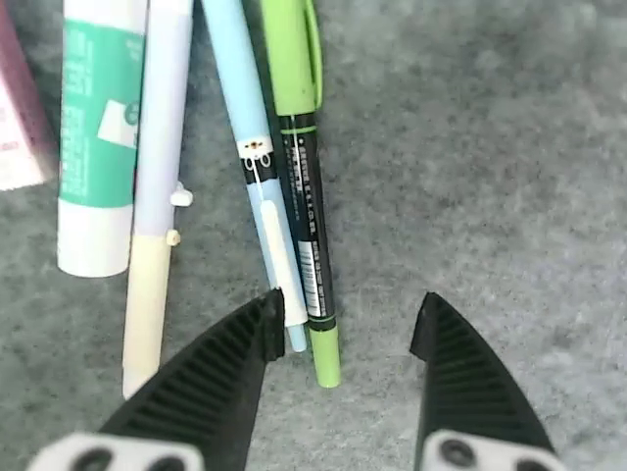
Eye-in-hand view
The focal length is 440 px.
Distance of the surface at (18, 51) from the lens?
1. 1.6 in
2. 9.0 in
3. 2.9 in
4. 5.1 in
4
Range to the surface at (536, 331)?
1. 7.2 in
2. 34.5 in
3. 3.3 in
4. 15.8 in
1
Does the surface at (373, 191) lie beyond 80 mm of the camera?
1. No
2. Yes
2
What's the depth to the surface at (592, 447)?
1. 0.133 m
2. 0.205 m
2
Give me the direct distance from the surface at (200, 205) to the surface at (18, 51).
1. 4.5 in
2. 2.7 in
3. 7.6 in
2
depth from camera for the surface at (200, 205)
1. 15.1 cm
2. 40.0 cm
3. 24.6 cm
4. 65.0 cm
1
